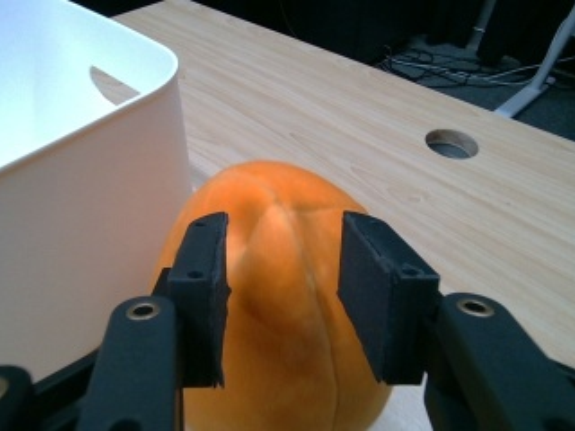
is the camera less than 0.034m away from point (x=144, y=329) no
Depth estimate for the white plastic bin seen at (x=49, y=270), please. Tell me briefly. Looks like 0.156m.
I'm wondering how far the orange pumpkin toy seen at (x=279, y=297) is from the white plastic bin seen at (x=49, y=270). Answer in a sentence. That's roughly 0.111m.
What is the distance between the camera and point (x=563, y=207)? Tell me briefly. About 0.343m from the camera.
How far do you reckon point (x=423, y=88) is from point (x=144, y=329)? Tell me briefly. Approximately 0.475m.
how far apart point (x=245, y=299) and point (x=268, y=22)
Tell me briefly. roughly 1.797m
how much farther is point (x=112, y=114) compared to the orange pumpkin toy seen at (x=279, y=297)
Answer in a sentence. I'd say 0.043m.
Point (x=268, y=22) is it farther from camera than point (x=245, y=299)? yes
